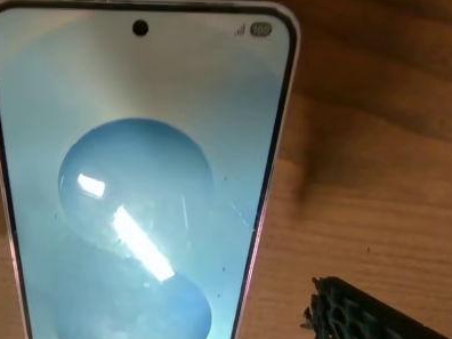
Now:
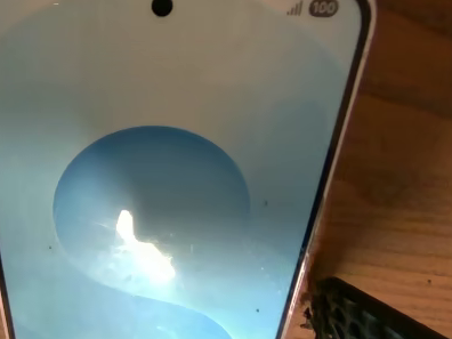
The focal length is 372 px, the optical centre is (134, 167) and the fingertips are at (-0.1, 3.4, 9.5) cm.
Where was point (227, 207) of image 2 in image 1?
[195, 184]
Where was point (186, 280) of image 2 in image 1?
[164, 244]
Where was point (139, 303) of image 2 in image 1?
[128, 263]
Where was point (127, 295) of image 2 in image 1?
[118, 257]
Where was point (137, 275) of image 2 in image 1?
[126, 239]
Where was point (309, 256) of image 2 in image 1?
[263, 227]
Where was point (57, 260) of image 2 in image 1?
[61, 227]
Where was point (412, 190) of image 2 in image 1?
[347, 171]
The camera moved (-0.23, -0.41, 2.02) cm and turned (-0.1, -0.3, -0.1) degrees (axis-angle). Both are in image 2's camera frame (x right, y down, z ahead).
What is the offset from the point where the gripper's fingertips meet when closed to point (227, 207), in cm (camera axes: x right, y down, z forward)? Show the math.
Same point in image 1: (195, 184)
Lens distortion: small
With the camera's turn undone = (195, 184) rotated by (0.1, 0.3, 0.1) degrees = (197, 183)
Parallax in x = 197 - 227 = -30 px
Pixels from centre = 197 - 134 = 63 px
Depth = (focal length · move right - pixels from centre · move ahead) / parallax = (372 · (-0.23) - 63 · 2.02) / (-30) = (-85.56 - 127.26) / (-30) = -212.82 / (-30) = 7.1 cm
Right of the camera = (x - centre x) · depth / focal length = (227 - 134) · 7.1 / 372 = 1.8 cm
Down from the camera = (y - centre y) · depth / focal length = (207 - 167) · 7.1 / 372 = 0.8 cm
Offset = (right, down, depth) - fingertips = (1.8, 0.8, 7.1) - (-0.1, 3.4, 9.5) = (1.9, -2.6, -2.4) cm
If I closed now, would that point be between the fingertips? no
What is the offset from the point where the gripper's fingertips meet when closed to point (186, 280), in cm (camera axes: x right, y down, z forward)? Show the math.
Same point in image 1: (164, 244)
Lens distortion: small
With the camera's turn undone = (164, 244) rotated by (0.1, 0.3, 0.1) degrees = (166, 243)
Parallax in y = 243 - 280 = -37 px
Pixels from centre = 243 - 167 = 76 px
Depth = (focal length · move down - pixels from centre · move ahead) / parallax = (372 · (-0.41) - 76 · 2.02) / (-37) = (-152.52 - 153.52) / (-37) = -306.04 / (-37) = 8.3 cm
Right of the camera = (x - centre x) · depth / focal length = (186 - 134) · 8.3 / 372 = 1.2 cm
Down from the camera = (y - centre y) · depth / focal length = (280 - 167) · 8.3 / 372 = 2.5 cm
Offset = (right, down, depth) - fingertips = (1.2, 2.5, 8.3) - (-0.1, 3.4, 9.5) = (1.3, -0.9, -1.2) cm
If I closed now, would that point be between the fingertips? maybe
